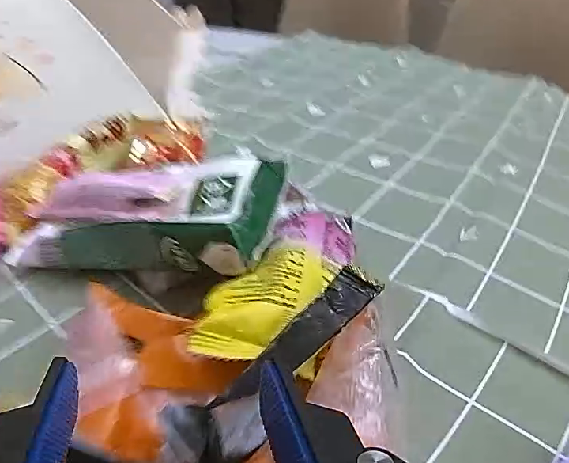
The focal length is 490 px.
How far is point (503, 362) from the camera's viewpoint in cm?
21.0

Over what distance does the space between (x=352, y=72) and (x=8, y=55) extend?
1.206 ft

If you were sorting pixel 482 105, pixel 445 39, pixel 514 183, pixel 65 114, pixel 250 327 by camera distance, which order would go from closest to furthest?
pixel 250 327 → pixel 514 183 → pixel 65 114 → pixel 482 105 → pixel 445 39

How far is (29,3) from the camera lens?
361 mm

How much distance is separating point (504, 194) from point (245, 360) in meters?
0.243

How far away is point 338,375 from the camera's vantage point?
15.8 centimetres

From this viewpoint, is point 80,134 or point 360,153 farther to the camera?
point 360,153

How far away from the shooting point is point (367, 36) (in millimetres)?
1058

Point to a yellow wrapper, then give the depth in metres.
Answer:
(261, 301), 0.184 metres

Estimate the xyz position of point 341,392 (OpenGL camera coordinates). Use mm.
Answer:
(20, -52, -153)

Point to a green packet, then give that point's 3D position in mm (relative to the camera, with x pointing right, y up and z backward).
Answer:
(182, 231), at (-48, 0, -229)

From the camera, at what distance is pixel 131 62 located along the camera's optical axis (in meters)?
0.583

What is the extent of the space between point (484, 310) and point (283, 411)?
6.85 inches

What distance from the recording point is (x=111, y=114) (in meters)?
0.390

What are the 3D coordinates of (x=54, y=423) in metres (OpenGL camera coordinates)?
(-0.045, -0.039, -0.085)

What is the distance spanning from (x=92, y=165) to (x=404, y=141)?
0.816 feet

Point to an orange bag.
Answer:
[158,397]

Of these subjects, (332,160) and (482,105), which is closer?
(332,160)

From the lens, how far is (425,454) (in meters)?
0.176

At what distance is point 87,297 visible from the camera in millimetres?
256
